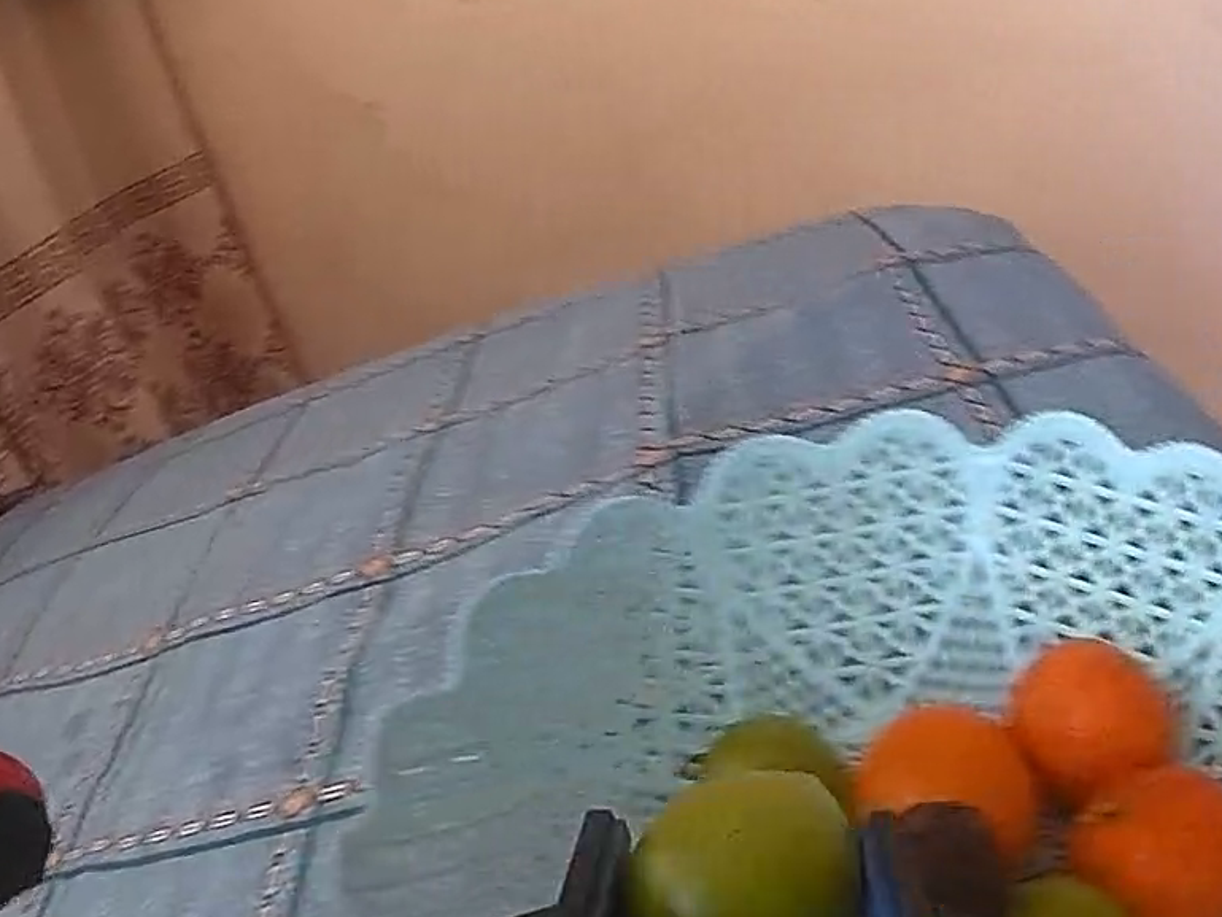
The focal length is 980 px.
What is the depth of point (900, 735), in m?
0.196
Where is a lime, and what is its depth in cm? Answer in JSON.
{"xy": [757, 744], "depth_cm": 20.0}
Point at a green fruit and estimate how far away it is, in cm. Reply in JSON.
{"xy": [747, 873], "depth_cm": 10.6}
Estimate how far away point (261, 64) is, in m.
1.004
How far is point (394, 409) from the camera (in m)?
0.530
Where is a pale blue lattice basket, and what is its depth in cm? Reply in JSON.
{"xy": [871, 571], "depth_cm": 25.5}
